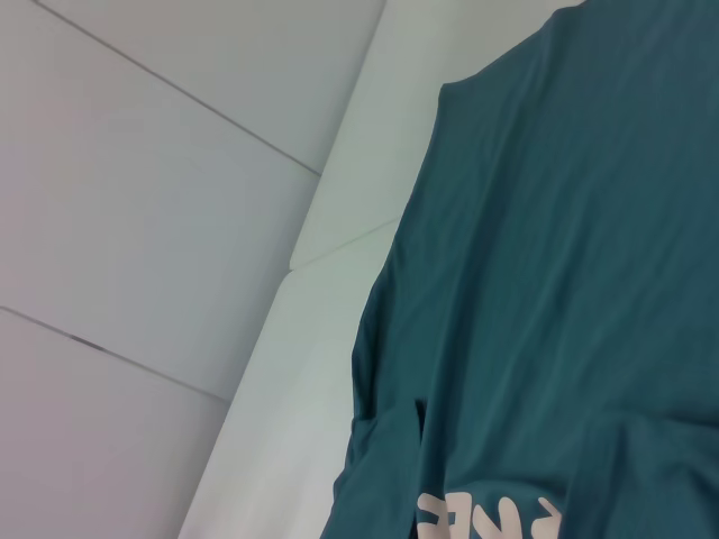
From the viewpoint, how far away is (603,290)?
1.396ft

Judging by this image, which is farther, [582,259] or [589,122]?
[589,122]

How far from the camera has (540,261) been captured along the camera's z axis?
0.496m

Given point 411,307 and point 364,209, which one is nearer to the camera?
point 411,307

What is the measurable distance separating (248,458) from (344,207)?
351 millimetres

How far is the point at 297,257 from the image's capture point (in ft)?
3.310

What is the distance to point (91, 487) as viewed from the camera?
36.59 inches

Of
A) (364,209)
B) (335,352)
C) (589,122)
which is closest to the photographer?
(589,122)

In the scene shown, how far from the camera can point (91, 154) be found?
0.975m

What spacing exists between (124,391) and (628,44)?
0.772m

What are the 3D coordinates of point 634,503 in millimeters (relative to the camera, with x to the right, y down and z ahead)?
(131, 113, 336)

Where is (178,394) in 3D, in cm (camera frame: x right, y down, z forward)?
(-27.4, 17.7, 99.6)

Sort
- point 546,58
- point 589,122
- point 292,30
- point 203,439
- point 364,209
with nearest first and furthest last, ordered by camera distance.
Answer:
point 589,122 < point 546,58 < point 364,209 < point 203,439 < point 292,30

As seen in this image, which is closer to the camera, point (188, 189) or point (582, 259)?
point (582, 259)

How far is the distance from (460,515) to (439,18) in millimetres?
734

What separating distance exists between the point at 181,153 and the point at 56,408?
405 mm

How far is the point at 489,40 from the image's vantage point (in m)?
0.771

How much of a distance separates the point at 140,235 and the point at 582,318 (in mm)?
736

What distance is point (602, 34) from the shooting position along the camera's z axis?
1.880 ft

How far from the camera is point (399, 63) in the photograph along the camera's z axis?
1.022 meters

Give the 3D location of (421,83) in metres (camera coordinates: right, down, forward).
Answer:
(0.073, -0.249, 0.898)

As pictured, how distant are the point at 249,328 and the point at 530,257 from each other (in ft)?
2.077

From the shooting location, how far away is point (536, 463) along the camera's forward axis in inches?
16.07
